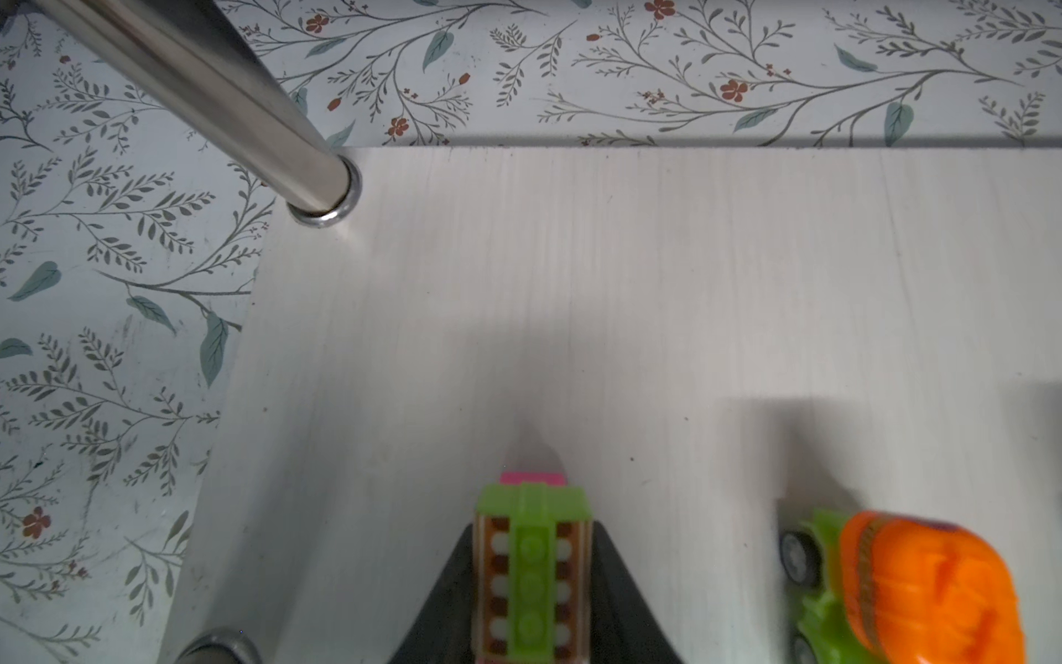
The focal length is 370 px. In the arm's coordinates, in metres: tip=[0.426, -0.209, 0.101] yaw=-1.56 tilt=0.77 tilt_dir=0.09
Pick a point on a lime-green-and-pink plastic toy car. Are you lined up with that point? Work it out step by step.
Lime-green-and-pink plastic toy car: at (531, 574)
Going straight down, the gripper lands at: (528, 548)
Error right in the image ≈ 0.002 m
Error up in the image ≈ -0.001 m
Image right, in the arm's axes = (cos(yaw), sin(yaw)) = (cos(-1.56), sin(-1.56)) = (0.011, -1.000)
Image up, in the arm's axes = (-sin(yaw), cos(yaw)) = (1.000, 0.011)
Move = error right × image right + error up × image up = 0.002 × (0.011, -1.000) + (-0.001) × (1.000, 0.011) = (-0.001, -0.002) m
Target = tip + move = (0.426, -0.209) + (-0.001, -0.002) = (0.425, -0.211) m
Distance to move = √((-0.001)² + (-0.002)²) = 0.002 m
Lined up (within 0.02 m)? 0.002 < 0.02, so yes
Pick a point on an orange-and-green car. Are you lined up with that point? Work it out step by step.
Orange-and-green car: at (920, 587)
Going straight down, the gripper lands at: (528, 548)
Error right in the image ≈ 0.080 m
Error up in the image ≈ -0.003 m
Image right, in the arm's axes = (cos(yaw), sin(yaw)) = (cos(-1.56), sin(-1.56)) = (0.011, -1.000)
Image up, in the arm's axes = (-sin(yaw), cos(yaw)) = (1.000, 0.011)
Move = error right × image right + error up × image up = 0.080 × (0.011, -1.000) + (-0.003) × (1.000, 0.011) = (-0.002, -0.080) m
Target = tip + move = (0.426, -0.209) + (-0.002, -0.080) = (0.424, -0.289) m
Distance to move = √((-0.002)² + (-0.080)²) = 0.080 m
Lined up (within 0.02 m)? 0.080 ≥ 0.02, so no
